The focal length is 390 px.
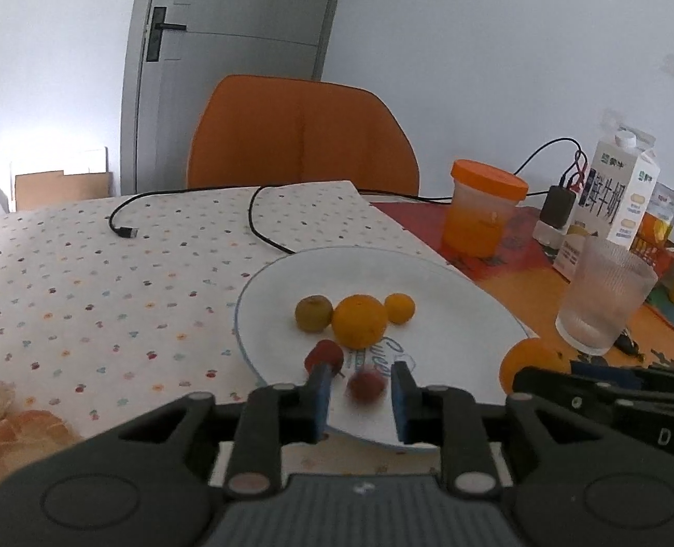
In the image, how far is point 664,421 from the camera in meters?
0.09

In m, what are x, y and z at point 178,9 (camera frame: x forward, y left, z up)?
(1.184, 0.655, 1.054)

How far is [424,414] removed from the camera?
0.319ft

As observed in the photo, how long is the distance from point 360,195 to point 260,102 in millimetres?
279

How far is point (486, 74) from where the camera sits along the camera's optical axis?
900 mm

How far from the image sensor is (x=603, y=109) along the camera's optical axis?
64.3cm

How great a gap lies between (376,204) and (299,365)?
387mm

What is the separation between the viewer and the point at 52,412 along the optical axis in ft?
0.57

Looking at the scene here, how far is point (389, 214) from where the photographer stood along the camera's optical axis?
551mm

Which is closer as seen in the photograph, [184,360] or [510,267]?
[184,360]

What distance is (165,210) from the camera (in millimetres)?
426

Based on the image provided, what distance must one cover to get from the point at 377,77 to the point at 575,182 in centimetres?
97.4

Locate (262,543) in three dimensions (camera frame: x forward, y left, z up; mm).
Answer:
(44, 11, -38)

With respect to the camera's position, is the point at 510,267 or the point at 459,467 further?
the point at 510,267

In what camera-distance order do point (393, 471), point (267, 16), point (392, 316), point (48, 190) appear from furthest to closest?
point (267, 16), point (48, 190), point (392, 316), point (393, 471)

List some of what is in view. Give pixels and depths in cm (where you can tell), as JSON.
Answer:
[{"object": "brownish-green fruit", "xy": [312, 312], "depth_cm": 26.8}, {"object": "black cable", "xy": [251, 222]}, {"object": "small reddish fruit", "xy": [365, 388]}, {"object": "dotted tablecloth", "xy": [82, 270], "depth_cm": 29.6}, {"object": "grey door", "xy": [232, 37], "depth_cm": 136.1}, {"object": "small orange", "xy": [399, 306], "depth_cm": 29.7}]

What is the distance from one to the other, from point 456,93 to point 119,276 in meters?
1.03

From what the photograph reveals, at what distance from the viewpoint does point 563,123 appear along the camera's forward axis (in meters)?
0.74
